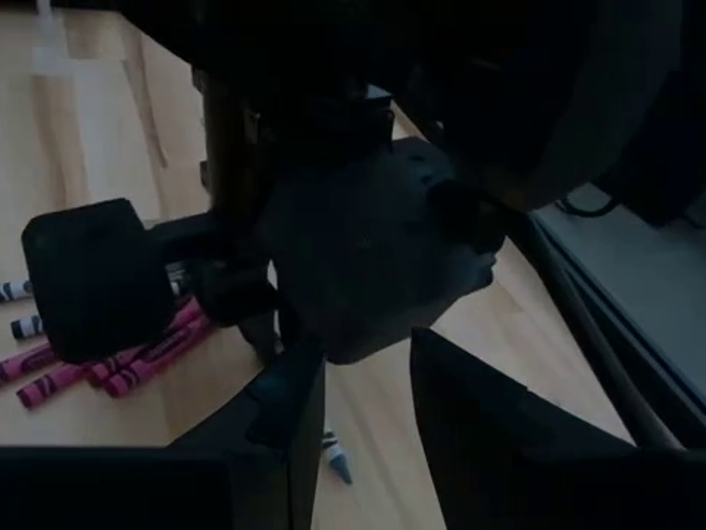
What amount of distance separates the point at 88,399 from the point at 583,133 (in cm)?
21.9

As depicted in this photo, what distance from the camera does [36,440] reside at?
191mm

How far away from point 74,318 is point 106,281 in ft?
0.048

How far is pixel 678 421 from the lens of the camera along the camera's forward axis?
0.294 meters

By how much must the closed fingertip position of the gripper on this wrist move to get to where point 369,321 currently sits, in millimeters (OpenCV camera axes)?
(1, -3, 25)

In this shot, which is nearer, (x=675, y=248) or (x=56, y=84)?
(x=56, y=84)

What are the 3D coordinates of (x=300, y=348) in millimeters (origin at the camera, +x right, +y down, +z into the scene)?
(-10, 16, 93)

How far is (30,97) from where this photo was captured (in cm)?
33.9

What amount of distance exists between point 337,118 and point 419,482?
6.93 inches

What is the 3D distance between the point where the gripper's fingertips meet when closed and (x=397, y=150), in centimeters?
7.3

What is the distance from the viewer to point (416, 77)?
94 millimetres

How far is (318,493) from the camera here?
0.697 feet

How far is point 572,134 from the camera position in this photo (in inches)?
3.45

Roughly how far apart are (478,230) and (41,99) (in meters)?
0.355

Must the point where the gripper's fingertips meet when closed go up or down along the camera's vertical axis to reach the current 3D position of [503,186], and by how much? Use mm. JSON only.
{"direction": "up", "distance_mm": 34}

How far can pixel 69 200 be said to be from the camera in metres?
0.284

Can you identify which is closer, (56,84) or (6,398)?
(6,398)

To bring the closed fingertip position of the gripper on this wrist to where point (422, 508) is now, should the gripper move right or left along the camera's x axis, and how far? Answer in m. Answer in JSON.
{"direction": "right", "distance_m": 0.029}

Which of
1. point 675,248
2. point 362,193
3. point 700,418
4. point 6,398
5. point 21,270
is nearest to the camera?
point 362,193

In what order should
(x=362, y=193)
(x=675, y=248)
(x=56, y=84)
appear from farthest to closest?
(x=675, y=248)
(x=56, y=84)
(x=362, y=193)

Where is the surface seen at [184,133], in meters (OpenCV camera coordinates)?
(-0.131, -0.102, 0.363)

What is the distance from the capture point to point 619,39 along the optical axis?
0.079 metres

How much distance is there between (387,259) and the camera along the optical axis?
0.457 ft

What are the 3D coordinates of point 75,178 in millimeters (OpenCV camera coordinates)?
(-180, -56, 298)

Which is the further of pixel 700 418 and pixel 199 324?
pixel 700 418

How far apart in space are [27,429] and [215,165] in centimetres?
14.2

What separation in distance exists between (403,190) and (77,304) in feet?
0.352
